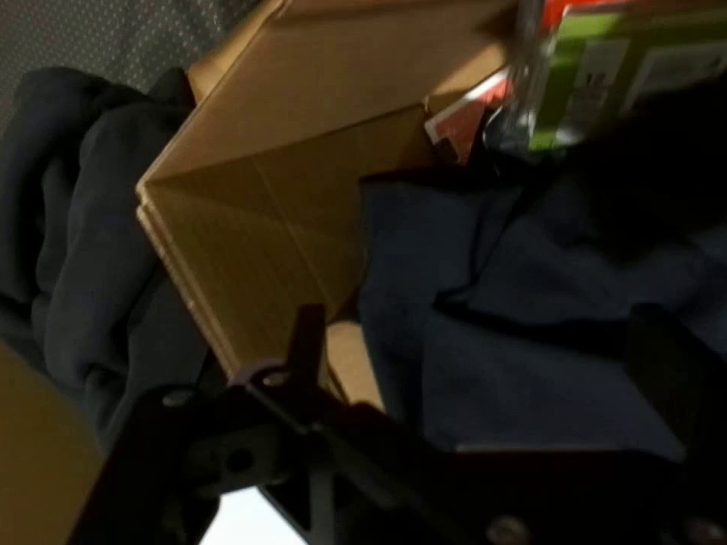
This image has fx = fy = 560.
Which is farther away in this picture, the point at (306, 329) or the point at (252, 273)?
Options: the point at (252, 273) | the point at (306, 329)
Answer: the point at (252, 273)
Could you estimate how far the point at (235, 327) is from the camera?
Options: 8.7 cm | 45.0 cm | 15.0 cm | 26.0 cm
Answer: 26.0 cm
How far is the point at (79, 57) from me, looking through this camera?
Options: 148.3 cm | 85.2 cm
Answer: 148.3 cm
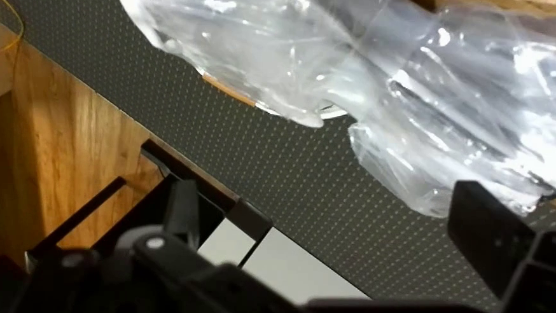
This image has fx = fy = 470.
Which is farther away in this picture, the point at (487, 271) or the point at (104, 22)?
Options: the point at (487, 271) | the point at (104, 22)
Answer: the point at (104, 22)
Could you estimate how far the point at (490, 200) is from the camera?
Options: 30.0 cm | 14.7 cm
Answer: 14.7 cm
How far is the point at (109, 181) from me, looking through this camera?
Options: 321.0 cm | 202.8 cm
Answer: 202.8 cm
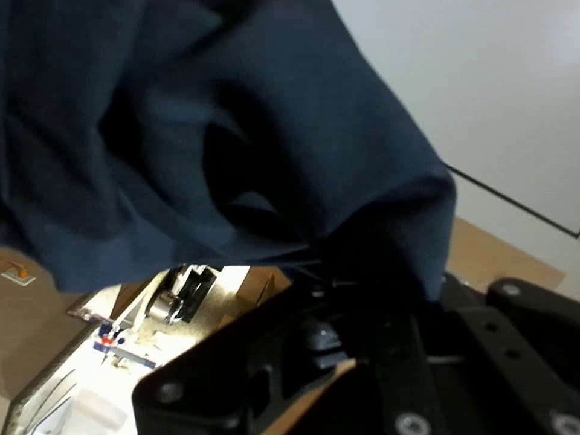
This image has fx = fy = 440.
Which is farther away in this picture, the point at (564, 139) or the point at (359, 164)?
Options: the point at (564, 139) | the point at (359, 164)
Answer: the point at (564, 139)
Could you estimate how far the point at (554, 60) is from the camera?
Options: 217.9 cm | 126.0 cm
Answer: 126.0 cm
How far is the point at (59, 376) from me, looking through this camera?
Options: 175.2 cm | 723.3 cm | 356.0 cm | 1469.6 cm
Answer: 175.2 cm
